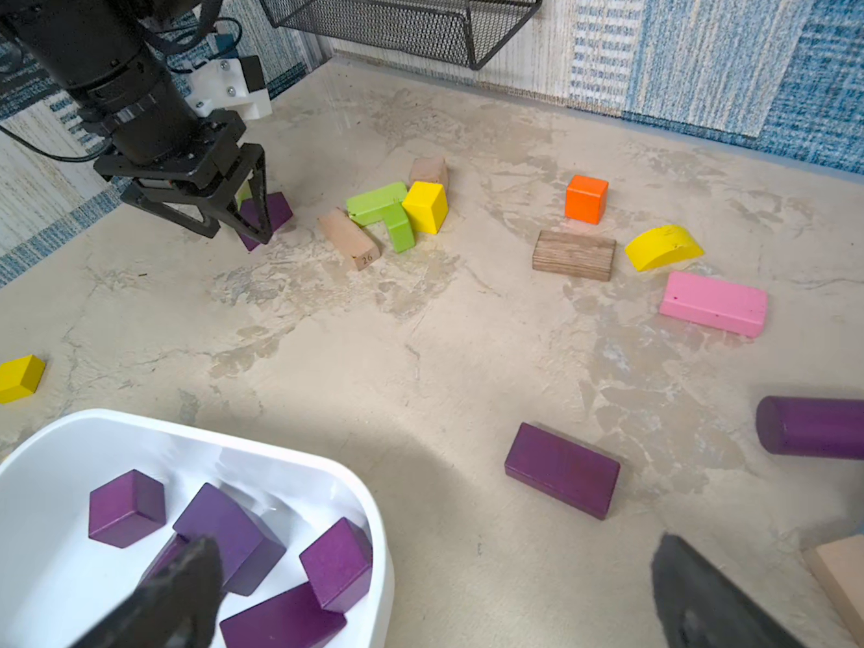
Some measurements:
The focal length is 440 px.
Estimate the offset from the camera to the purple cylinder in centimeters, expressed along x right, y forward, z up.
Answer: (20.7, 22.7, -5.2)
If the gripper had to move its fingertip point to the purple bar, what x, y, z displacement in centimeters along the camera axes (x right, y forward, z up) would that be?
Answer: (7.0, 15.5, -3.0)
